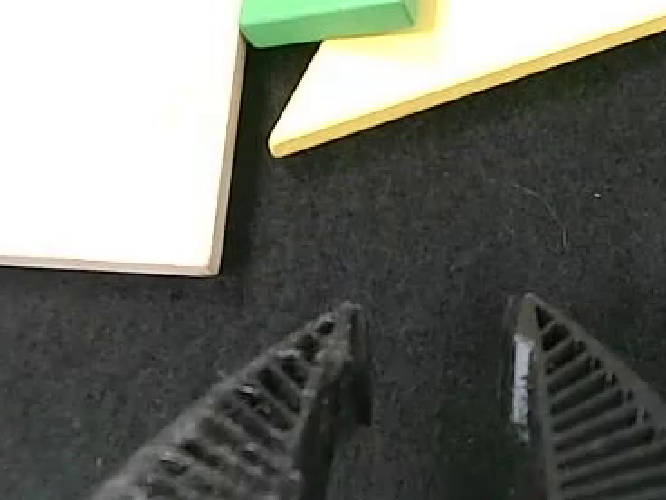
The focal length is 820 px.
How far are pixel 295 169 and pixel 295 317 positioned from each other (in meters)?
0.031

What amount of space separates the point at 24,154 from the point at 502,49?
9.8 centimetres

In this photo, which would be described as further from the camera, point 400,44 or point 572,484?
point 400,44

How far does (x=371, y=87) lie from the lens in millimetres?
168

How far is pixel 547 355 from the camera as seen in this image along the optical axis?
0.387 ft

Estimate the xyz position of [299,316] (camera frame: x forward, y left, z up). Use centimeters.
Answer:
(16.2, 0.6, -1.3)

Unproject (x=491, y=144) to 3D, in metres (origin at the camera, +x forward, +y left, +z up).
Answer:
(0.170, -0.033, 0.022)

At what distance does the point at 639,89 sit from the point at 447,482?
91 millimetres

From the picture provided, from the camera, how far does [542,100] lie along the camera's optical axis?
172mm

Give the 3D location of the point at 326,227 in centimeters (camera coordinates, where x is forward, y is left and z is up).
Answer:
(16.7, 0.1, 0.5)

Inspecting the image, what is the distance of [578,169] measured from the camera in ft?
0.551

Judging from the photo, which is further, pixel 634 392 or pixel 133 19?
pixel 133 19

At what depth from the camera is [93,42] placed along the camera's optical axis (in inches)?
6.75

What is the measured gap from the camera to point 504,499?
0.153 metres

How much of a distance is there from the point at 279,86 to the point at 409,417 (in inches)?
2.88

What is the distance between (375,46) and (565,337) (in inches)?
3.07

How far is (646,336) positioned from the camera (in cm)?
15.9

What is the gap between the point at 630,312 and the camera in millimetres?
159

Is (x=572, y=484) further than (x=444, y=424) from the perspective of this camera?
No

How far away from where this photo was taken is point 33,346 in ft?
0.528
